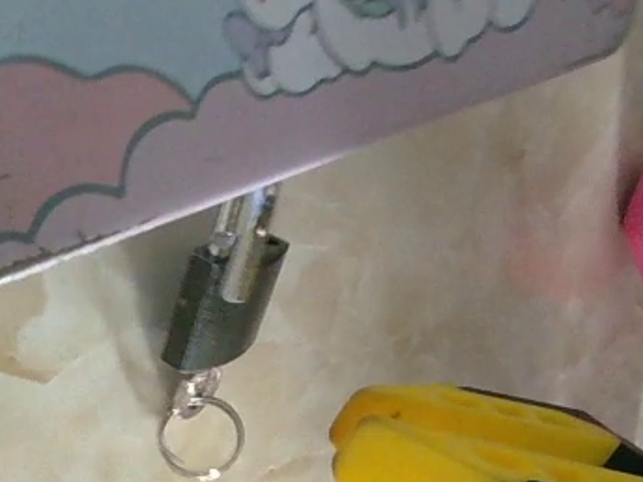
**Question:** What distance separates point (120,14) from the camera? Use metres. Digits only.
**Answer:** 0.08

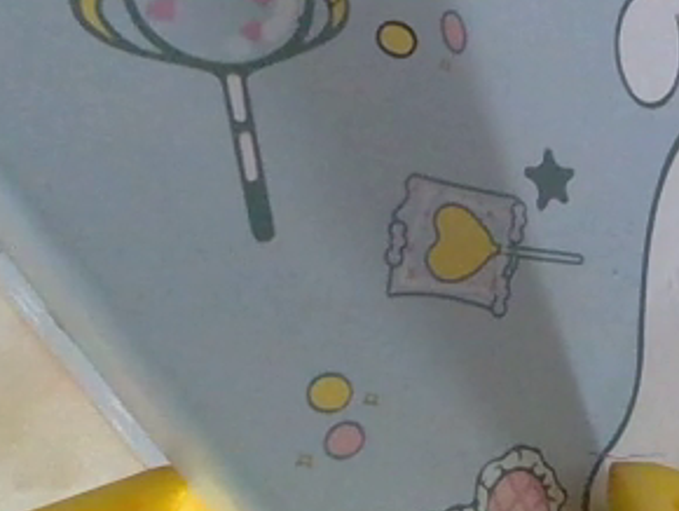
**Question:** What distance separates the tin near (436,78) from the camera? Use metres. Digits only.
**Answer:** 0.08

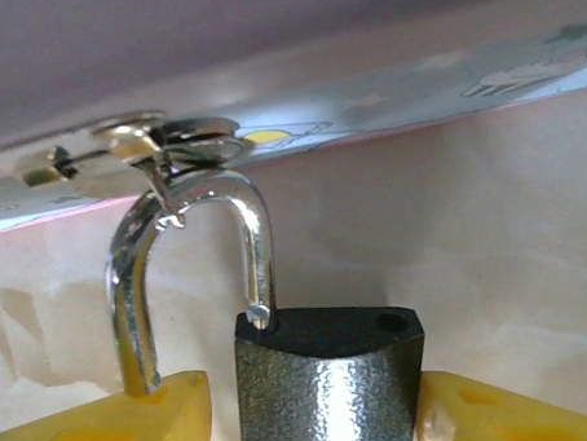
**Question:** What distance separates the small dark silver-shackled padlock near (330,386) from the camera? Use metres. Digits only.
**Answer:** 0.08

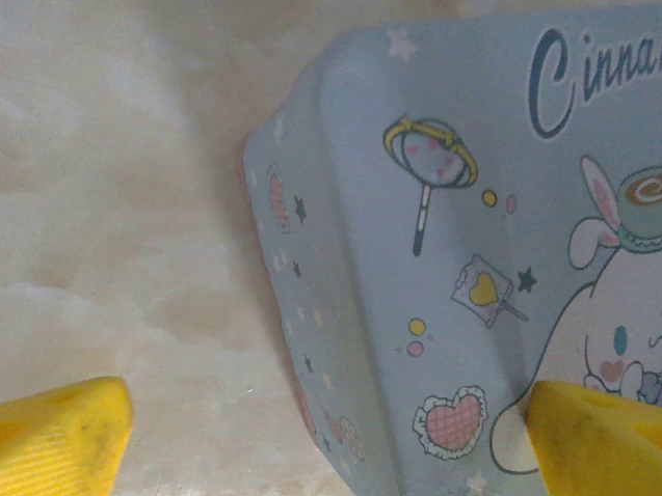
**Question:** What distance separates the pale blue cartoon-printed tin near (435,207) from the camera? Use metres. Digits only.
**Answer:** 0.08

